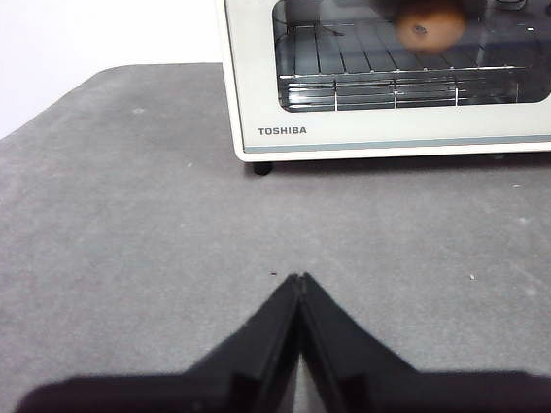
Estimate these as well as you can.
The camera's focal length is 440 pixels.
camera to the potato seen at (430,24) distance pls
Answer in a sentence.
Along the camera's viewing axis, the potato seen at (430,24) is 33cm out.

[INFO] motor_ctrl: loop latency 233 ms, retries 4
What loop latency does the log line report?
The log line reports a loop latency of 233 ms.

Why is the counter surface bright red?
The surface isn't red; it is grey.

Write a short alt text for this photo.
A white-framed appliance with a wire rack inside stands on a grey surface, with a dark gripper in the foreground.

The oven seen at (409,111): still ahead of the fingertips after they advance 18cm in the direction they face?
yes

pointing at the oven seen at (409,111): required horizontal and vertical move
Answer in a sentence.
You point straight at the oven seen at (409,111) after moving 9cm to the right and 1cm up.

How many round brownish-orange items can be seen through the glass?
There is one round brownish-orange item visible.

